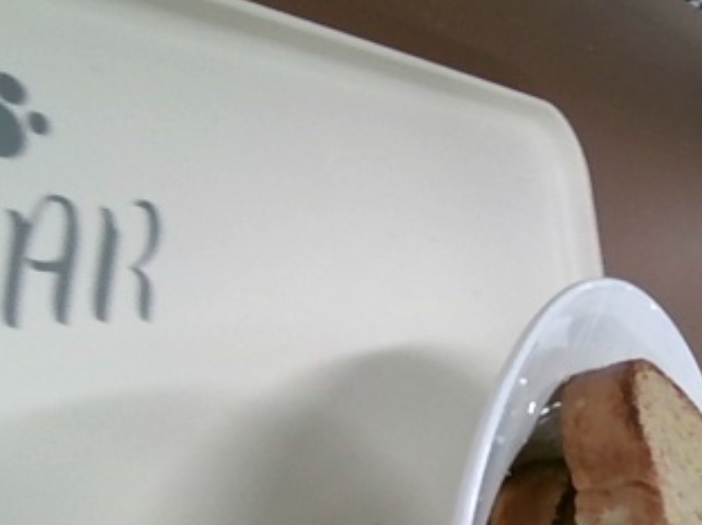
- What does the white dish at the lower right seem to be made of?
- It looks like smooth, glossy ceramic or plastic.
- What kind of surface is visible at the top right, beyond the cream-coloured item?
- A plain brown surface.
- I want the depth gap: how far behind pixel x=48, y=256 is pixel x=447, y=182?
- 5.0 in
- Please estimate how far the tray at x=111, y=494 lies from pixel x=355, y=508.
- 3.3 in
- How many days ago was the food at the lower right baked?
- Can't tell from the photo.
- Estimate the real-world distance between pixel x=523, y=485 and pixel x=413, y=117.
- 6.7 in
